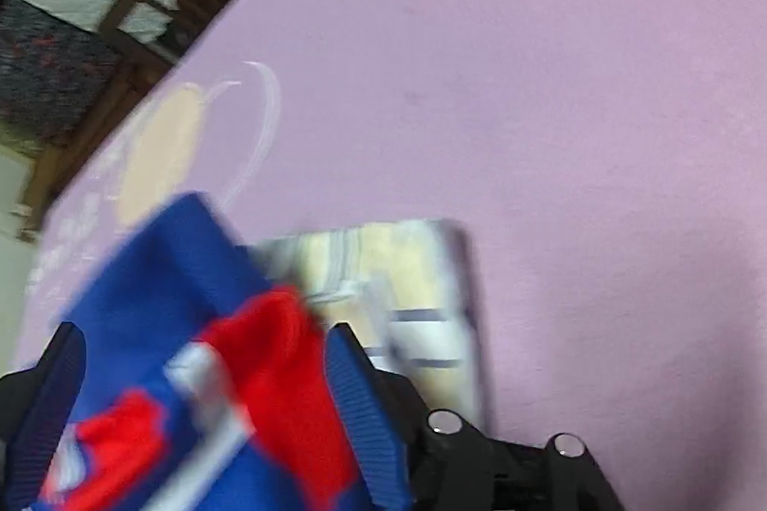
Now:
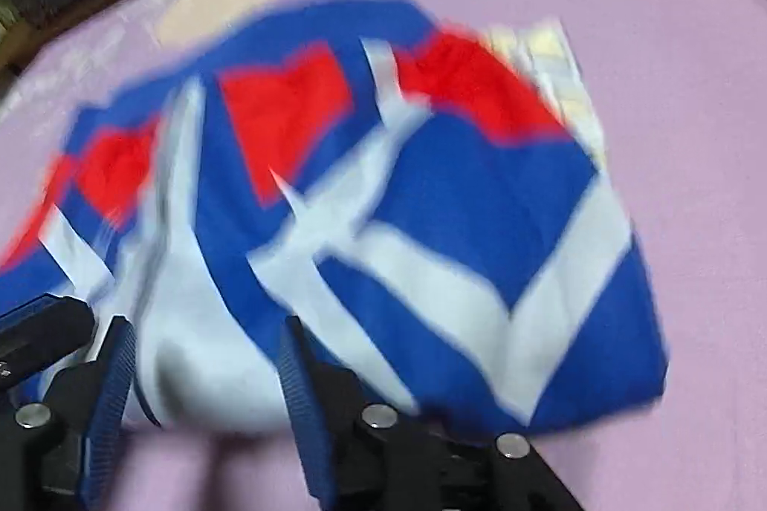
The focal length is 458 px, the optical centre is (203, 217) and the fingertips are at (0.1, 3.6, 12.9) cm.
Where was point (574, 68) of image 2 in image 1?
[455, 319]
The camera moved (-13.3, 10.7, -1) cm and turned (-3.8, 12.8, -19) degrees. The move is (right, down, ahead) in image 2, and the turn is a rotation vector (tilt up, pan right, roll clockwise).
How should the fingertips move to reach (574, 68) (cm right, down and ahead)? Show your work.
Match in image 1: (455, 319)
Lens distortion: too large to triangulate
Depth by eye ≈ 15.4 cm
Right of the camera ≈ 17.6 cm
Down from the camera ≈ -7.0 cm
Offset = (right, down, depth) - fingertips = (17.6, -7.0, 15.4) - (0.1, 3.6, 12.9) = (17.5, -10.6, 2.5) cm
Between the fingers? no
